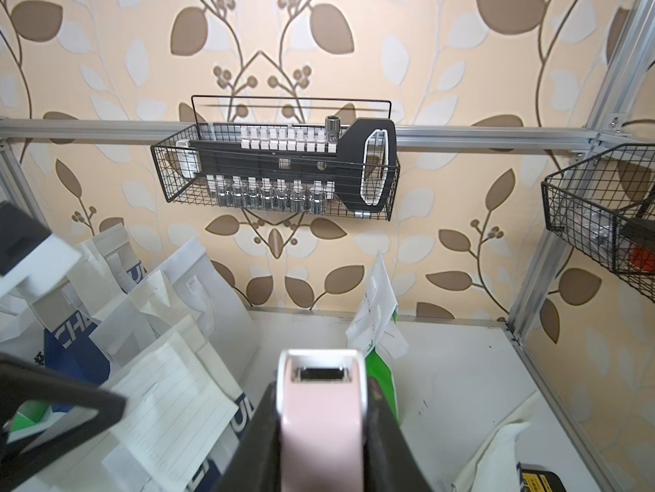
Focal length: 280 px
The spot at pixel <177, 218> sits 64.9cm from the camera.
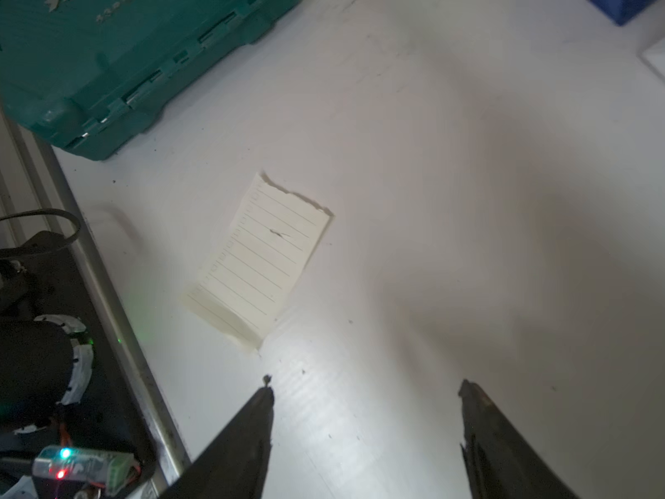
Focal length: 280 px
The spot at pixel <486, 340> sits 16.8cm from the camera.
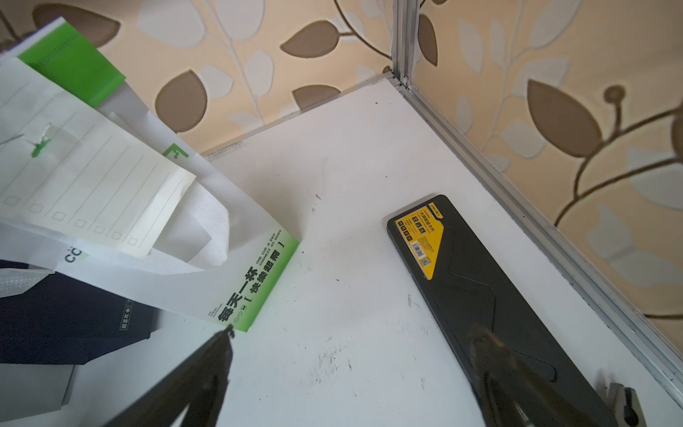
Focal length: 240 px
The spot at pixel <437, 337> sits 26.6cm from the camera.
